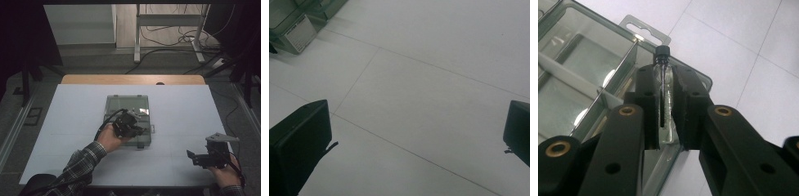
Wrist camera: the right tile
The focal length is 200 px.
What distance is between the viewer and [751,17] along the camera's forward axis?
233 millimetres

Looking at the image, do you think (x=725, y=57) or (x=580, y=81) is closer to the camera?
(x=580, y=81)

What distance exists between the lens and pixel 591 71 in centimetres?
17.2

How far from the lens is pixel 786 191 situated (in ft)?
0.163

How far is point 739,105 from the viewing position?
0.195 meters

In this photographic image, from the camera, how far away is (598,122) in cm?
15.8

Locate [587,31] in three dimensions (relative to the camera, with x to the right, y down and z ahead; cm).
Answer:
(-7.3, -6.0, 17.0)

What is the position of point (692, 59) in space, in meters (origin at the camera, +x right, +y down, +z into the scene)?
(0.023, -0.038, 0.198)

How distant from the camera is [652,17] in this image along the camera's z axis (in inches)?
8.00

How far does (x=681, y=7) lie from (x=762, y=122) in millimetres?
145

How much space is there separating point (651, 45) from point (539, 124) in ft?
0.358

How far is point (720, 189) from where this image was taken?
74mm

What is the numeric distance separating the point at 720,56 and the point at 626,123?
0.526ft

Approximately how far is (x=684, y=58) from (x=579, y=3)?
10.5cm

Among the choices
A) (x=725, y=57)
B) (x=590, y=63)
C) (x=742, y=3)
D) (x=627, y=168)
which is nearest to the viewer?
(x=627, y=168)

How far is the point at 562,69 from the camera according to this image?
0.127 meters

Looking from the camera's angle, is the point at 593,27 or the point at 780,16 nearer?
the point at 593,27

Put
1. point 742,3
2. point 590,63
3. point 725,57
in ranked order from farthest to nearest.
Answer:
point 742,3
point 725,57
point 590,63

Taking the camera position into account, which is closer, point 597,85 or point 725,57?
point 597,85

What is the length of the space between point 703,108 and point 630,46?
9.4cm

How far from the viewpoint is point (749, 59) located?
0.214 metres

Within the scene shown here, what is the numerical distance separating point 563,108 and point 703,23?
0.537 feet

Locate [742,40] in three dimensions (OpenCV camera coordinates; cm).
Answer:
(8.0, -6.3, 22.0)
